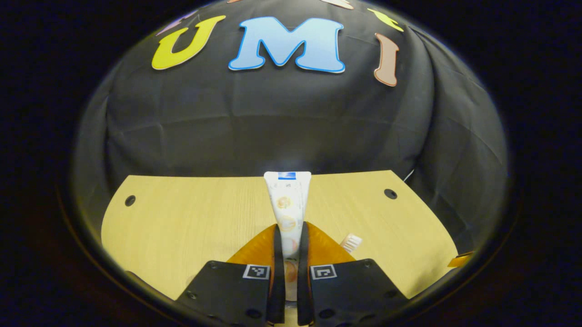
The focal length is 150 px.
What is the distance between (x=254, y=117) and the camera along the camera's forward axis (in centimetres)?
44.9

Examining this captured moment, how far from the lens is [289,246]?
111mm

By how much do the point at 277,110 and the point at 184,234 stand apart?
485 millimetres

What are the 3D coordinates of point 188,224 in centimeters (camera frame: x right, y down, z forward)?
(-23.5, 15.4, 24.1)

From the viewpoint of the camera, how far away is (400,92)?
45.4 cm

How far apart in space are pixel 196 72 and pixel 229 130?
29.0 centimetres

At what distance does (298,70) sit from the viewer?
15.07 inches

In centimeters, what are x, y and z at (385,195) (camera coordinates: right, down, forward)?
(31.2, 11.5, 39.4)

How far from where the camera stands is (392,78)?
415mm

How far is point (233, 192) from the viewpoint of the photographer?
0.359 meters

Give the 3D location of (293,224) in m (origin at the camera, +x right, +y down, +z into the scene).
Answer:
(0.003, 0.060, 0.118)

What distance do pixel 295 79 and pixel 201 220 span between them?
0.538m

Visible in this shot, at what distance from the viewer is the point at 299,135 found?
1.679 feet

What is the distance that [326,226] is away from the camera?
0.289 m

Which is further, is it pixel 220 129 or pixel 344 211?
pixel 220 129

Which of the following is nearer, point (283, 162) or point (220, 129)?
point (220, 129)

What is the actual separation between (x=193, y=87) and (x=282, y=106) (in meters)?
0.336

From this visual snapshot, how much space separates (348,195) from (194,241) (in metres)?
0.415

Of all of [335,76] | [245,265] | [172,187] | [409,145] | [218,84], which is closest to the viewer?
[245,265]

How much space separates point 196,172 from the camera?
0.506 metres

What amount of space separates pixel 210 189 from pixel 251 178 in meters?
0.129

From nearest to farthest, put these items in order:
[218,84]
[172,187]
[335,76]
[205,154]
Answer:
[172,187] < [218,84] < [335,76] < [205,154]

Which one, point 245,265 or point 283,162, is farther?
point 283,162
